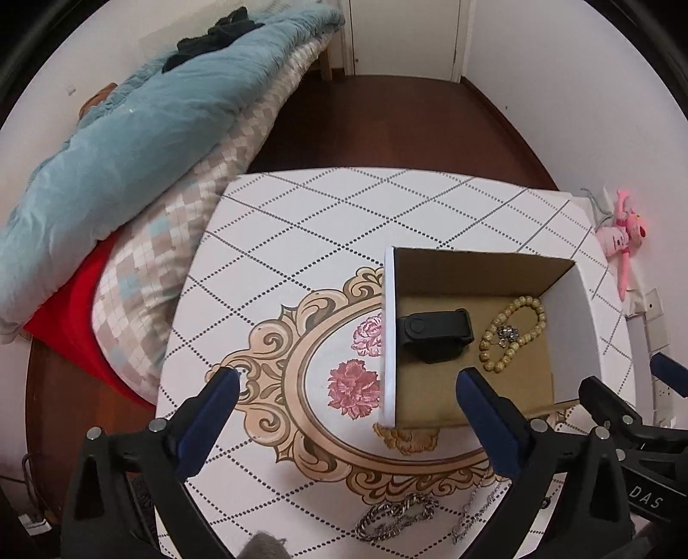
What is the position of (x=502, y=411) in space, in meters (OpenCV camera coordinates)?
(0.053, 0.041, 0.072)

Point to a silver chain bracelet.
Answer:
(397, 517)

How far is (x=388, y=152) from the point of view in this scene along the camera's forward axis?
3.358 ft

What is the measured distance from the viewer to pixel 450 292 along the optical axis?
8.82 inches

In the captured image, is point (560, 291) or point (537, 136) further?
point (537, 136)

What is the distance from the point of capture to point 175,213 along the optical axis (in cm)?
29.5

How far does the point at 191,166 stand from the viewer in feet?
1.057

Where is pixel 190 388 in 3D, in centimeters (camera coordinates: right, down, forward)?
(-14.8, 9.1, 20.7)

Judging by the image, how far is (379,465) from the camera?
175 millimetres

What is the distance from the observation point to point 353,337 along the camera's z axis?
22.4 cm

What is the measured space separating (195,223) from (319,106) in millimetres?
1392

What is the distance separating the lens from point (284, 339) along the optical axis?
0.226m

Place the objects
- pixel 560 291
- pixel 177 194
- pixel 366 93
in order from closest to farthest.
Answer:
pixel 560 291 → pixel 177 194 → pixel 366 93

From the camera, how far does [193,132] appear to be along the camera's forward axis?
0.933 ft

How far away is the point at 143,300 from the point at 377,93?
1.763 meters

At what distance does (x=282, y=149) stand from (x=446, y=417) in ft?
4.031

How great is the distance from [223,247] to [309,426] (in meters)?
0.212

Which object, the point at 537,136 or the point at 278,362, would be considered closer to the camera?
the point at 278,362
